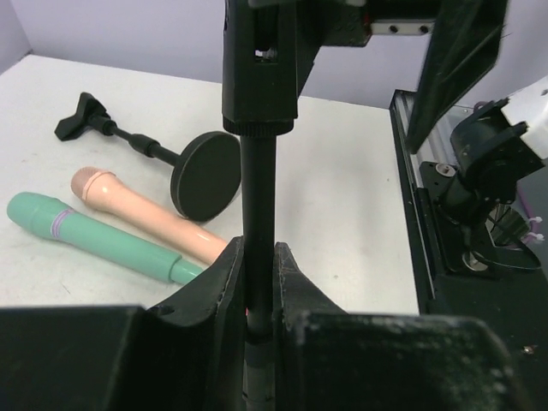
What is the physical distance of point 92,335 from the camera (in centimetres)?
3.2

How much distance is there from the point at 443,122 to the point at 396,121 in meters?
0.089

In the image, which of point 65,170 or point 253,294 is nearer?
point 253,294

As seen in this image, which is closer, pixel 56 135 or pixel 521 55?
pixel 56 135

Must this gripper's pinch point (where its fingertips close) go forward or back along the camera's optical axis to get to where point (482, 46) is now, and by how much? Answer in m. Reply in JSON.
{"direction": "forward", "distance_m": 0.035}

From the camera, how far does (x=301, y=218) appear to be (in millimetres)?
437

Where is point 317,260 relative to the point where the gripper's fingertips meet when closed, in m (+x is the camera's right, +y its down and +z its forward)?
(0.058, 0.044, 0.249)

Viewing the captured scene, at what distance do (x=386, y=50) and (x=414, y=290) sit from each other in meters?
0.440

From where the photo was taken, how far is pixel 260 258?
0.117 meters

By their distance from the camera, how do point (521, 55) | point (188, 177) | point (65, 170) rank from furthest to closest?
point (521, 55) > point (65, 170) > point (188, 177)

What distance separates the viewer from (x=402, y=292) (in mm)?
381

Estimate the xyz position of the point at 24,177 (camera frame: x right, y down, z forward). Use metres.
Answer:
(-0.330, -0.042, 0.443)

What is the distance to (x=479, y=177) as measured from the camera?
1.222ft

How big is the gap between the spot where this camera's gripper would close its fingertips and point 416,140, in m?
0.108

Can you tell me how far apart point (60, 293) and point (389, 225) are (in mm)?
392

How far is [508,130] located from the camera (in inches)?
13.30

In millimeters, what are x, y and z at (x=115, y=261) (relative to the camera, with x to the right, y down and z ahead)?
(-167, 56, 357)

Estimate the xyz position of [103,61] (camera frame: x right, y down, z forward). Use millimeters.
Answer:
(-341, -299, 673)

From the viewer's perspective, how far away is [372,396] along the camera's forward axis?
0.029m

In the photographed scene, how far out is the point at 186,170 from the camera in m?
0.349

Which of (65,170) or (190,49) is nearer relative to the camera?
(65,170)

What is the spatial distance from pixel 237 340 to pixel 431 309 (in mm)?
335

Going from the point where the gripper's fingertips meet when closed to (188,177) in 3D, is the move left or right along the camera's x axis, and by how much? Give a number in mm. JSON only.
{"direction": "left", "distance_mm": 83}

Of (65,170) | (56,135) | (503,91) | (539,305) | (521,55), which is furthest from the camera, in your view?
(503,91)

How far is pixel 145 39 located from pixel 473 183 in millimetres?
607

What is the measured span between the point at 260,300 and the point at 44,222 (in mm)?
342

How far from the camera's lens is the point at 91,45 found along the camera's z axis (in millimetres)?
653
